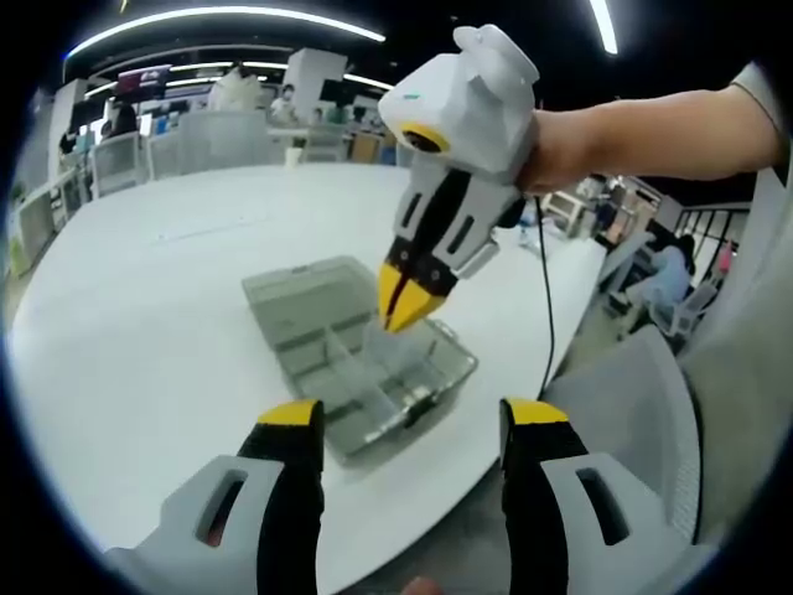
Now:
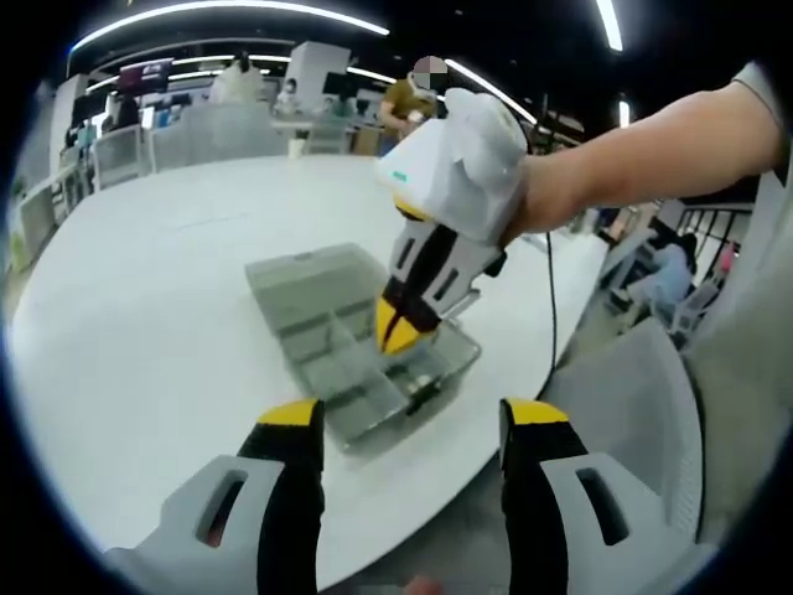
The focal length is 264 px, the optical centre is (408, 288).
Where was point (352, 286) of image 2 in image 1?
[349, 299]
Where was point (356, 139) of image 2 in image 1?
[353, 146]
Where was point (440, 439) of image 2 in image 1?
[437, 451]
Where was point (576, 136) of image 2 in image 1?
hidden
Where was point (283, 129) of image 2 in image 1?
[279, 136]
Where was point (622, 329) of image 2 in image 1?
[621, 333]
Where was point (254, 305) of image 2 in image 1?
[251, 319]
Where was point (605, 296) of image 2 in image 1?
[604, 300]
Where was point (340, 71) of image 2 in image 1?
[336, 78]
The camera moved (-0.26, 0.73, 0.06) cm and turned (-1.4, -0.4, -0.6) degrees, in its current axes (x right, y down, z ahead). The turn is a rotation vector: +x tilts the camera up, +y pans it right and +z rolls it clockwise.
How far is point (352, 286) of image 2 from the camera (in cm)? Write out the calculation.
In image 1: (349, 299)
Lens distortion: small
Without the rotation = (349, 299) rotated by (1.4, 0.4, 0.6) degrees = (351, 292)
Parallax in y = 292 − 286 = 6 px, too small to triangulate
Depth ≈ 33.5 cm
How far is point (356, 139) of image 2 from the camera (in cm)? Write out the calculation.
In image 1: (353, 146)
Lens distortion: too large to triangulate
Depth ≈ 350.9 cm
